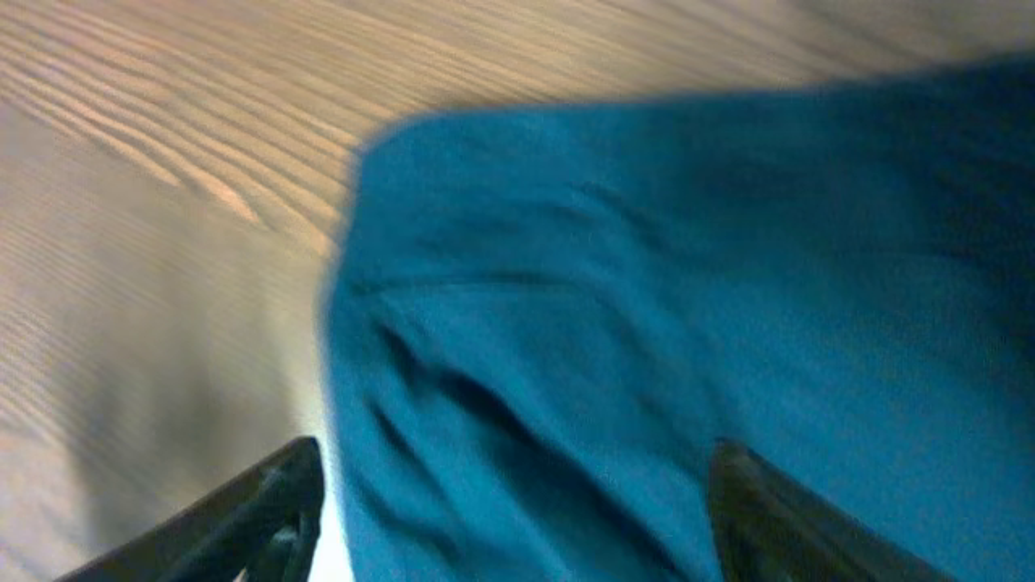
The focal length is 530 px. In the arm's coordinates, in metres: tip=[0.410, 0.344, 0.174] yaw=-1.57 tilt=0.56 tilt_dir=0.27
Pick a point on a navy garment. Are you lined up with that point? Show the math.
Navy garment: pixel (670, 274)
Spot straight below the gripper: (572, 396)
Offset right in the image ≈ 0.050 m
Offset up in the image ≈ 0.062 m
Image right, in the arm's axes = (cos(yaw), sin(yaw)) = (cos(-1.57), sin(-1.57)) = (0.001, -1.000)
Image up, in the arm's axes = (-sin(yaw), cos(yaw)) = (1.000, 0.001)
Move = offset right × image right + offset up × image up = 0.050 × (0.001, -1.000) + 0.062 × (1.000, 0.001) = (0.062, -0.050) m
New position = tip + move = (0.410, 0.344) + (0.062, -0.050) = (0.472, 0.294) m
Length of the move = √(0.062² + (-0.050)²) = 0.080 m
Lined up (within 0.02 m)? 0.080 ≥ 0.02, so no
